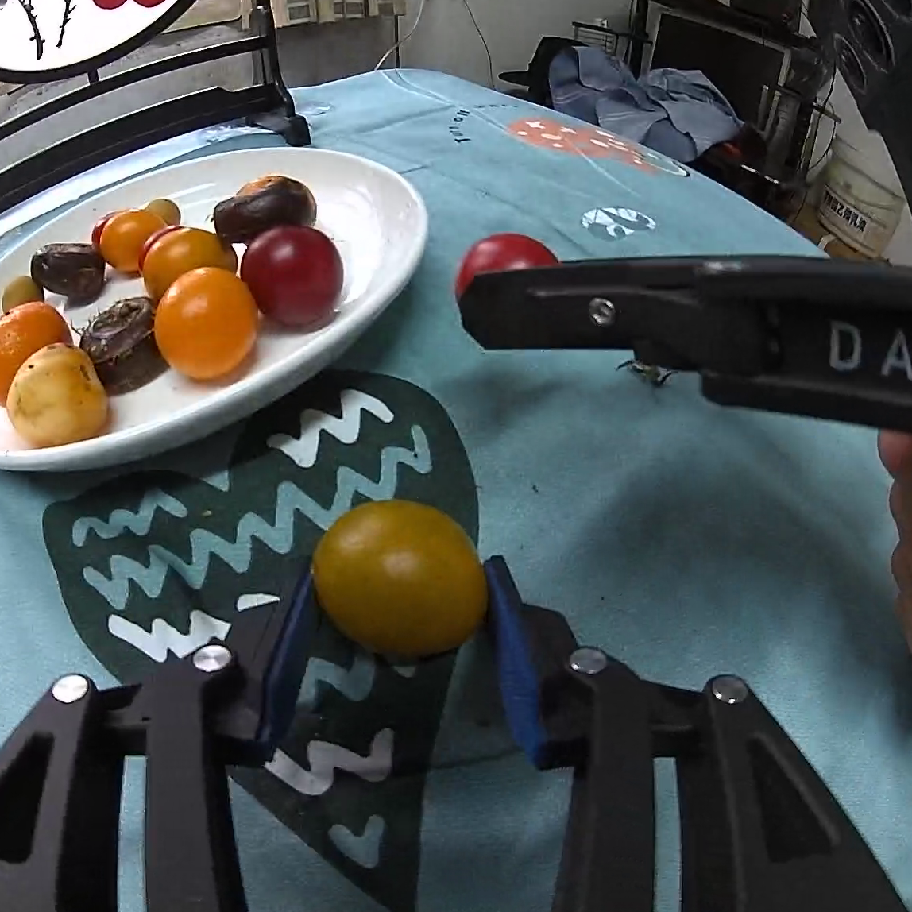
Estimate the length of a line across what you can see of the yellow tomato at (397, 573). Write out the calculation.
Real size ≈ 3.8 cm
Edges: (382, 501), (416, 659)
Apparent size = √((416 − 382)² + (659 − 501)²) = 162 px
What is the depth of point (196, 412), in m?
0.124
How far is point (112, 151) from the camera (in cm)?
34.2
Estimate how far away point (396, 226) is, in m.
0.213
